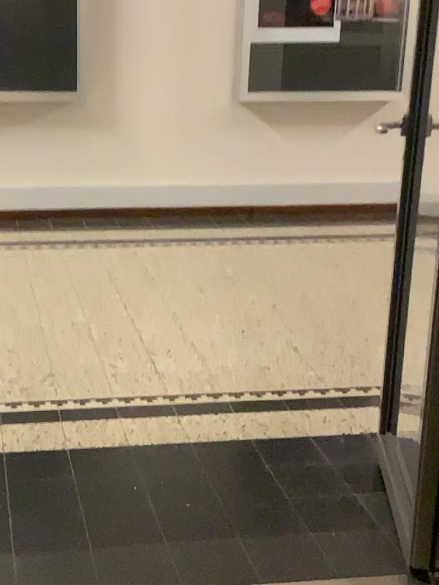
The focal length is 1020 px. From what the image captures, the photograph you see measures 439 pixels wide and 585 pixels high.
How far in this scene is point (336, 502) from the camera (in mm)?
3002

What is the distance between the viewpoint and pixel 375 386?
3799 mm

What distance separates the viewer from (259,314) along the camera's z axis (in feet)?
14.9

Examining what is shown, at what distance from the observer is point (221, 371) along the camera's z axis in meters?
3.89

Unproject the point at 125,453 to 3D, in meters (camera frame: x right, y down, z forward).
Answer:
(-0.30, 0.51, 3.21)

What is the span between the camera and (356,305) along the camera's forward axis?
185 inches

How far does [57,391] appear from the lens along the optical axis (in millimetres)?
3622

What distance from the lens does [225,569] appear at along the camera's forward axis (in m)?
2.61

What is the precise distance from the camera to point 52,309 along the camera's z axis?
4.47m

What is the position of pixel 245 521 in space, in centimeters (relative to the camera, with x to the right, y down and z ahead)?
(7, 63, 286)

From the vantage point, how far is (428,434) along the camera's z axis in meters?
2.57
